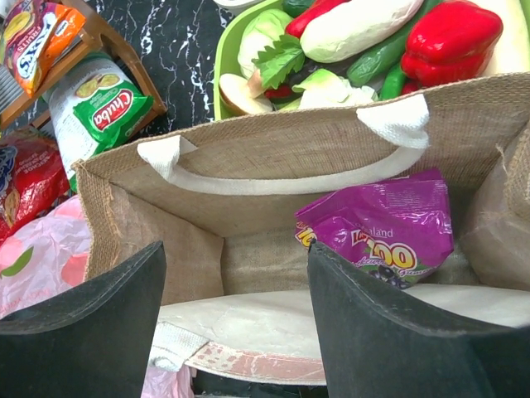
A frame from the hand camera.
If the purple packet at (382, 221) were removed, would the number of items to the right of the gripper, from the camera's view, go down?
Answer: yes
If you had to nudge the purple packet at (382, 221) into the gripper's reach, which direction, left or right, in the camera frame would you nudge it?
Answer: left
